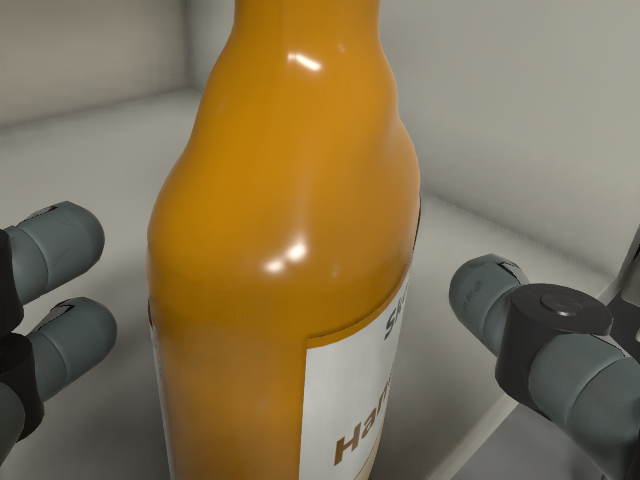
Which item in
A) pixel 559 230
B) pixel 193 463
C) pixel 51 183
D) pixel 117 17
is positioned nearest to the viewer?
pixel 193 463

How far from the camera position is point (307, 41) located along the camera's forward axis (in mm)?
88

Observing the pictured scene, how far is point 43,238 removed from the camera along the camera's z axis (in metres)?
0.105

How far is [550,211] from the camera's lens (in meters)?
0.241

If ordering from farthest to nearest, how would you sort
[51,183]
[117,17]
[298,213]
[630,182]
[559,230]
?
1. [117,17]
2. [51,183]
3. [559,230]
4. [630,182]
5. [298,213]

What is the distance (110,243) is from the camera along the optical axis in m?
0.230

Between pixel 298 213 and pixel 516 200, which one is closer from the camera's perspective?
pixel 298 213

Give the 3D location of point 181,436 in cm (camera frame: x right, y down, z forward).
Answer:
(-2.7, 3.8, 10.8)

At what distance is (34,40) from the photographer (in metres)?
0.315

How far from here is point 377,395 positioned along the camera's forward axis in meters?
0.113

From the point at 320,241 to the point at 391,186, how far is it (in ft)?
0.067

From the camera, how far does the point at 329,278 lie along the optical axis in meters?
0.085

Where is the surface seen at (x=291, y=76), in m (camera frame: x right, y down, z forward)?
(-0.005, -0.026, 0.089)

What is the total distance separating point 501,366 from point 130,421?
0.338 ft

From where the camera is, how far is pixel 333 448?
0.105m

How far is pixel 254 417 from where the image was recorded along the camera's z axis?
9.7 centimetres

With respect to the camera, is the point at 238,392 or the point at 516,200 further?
the point at 516,200

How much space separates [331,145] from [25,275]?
0.060 meters

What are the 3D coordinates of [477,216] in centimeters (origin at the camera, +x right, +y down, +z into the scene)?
(7.5, -1.1, 26.8)

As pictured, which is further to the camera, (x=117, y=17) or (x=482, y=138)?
(x=117, y=17)

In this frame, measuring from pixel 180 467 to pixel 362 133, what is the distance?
0.077m

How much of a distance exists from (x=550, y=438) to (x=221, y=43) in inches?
31.82

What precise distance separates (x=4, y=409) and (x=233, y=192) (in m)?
0.057
